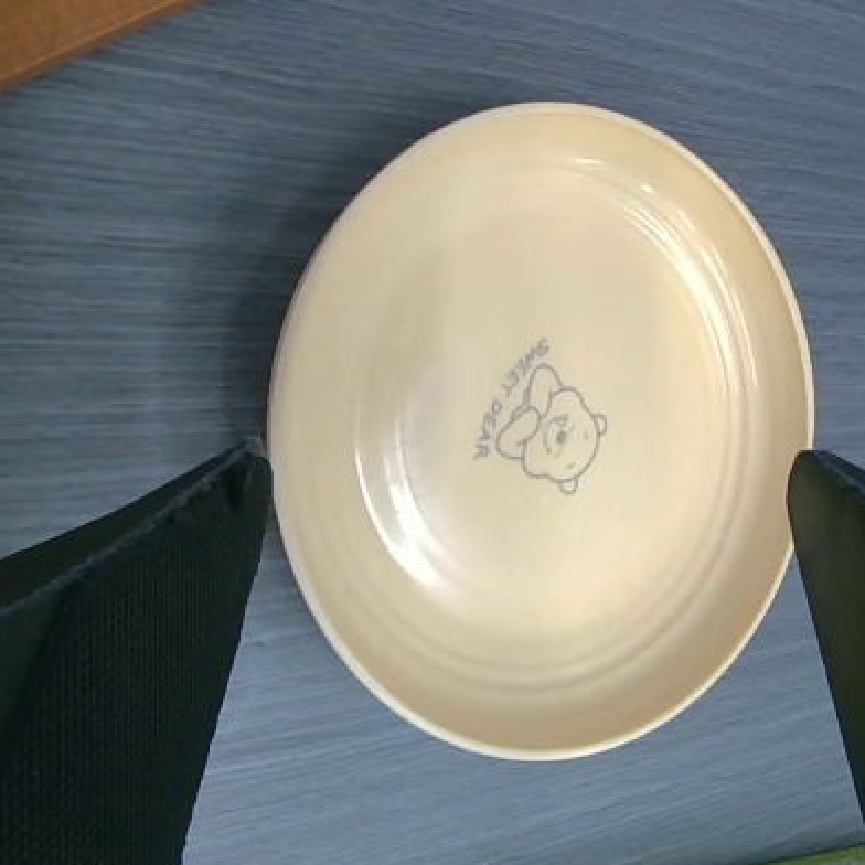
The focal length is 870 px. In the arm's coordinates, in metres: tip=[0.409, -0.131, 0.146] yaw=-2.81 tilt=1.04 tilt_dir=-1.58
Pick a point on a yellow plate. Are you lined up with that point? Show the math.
Yellow plate: at (541, 396)
Going straight down, the gripper lands at: (345, 443)
Error right in the picture ≈ 0.066 m
Error up in the picture ≈ 0.014 m
Picture right, in the arm's axes = (cos(yaw), sin(yaw)) = (cos(-2.81), sin(-2.81)) = (-0.946, -0.326)
Picture up, in the arm's axes = (-sin(yaw), cos(yaw)) = (0.326, -0.946)
Move = error right × picture right + error up × picture up = 0.066 × (-0.946, -0.326) + 0.014 × (0.326, -0.946) = (-0.058, -0.035) m
Goal = tip + move = (0.409, -0.131) + (-0.058, -0.035) = (0.351, -0.166) m
Length of the move = √((-0.058)² + (-0.035)²) = 0.068 m
Lined up (within 0.02 m)? 0.068 ≥ 0.02, so no
